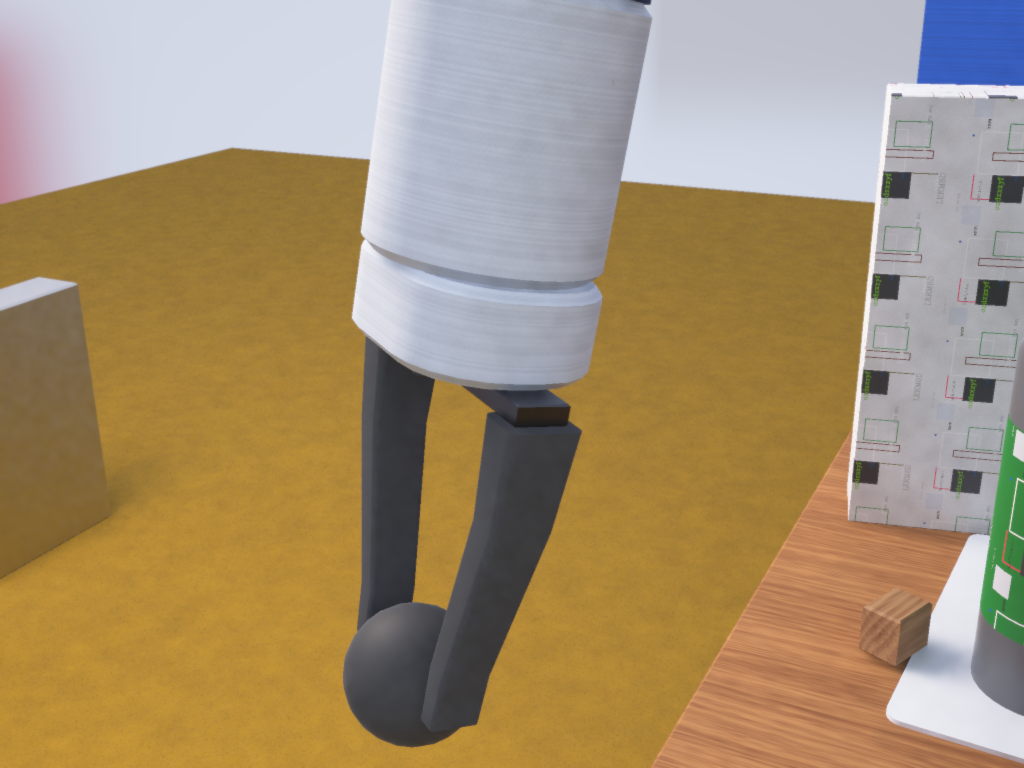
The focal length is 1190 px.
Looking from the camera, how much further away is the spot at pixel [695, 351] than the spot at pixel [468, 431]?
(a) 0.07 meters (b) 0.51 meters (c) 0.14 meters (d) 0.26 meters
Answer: b
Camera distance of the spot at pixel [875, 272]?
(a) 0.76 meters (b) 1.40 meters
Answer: a
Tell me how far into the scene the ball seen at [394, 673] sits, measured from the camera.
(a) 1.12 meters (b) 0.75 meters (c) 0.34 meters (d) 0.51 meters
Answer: c
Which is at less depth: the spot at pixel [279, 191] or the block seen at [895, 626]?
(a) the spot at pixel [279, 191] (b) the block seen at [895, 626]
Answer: b
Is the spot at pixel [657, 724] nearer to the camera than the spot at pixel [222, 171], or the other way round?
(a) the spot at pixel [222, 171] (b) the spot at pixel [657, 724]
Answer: b
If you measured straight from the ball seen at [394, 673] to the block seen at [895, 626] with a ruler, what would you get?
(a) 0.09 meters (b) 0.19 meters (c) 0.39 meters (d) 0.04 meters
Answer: c
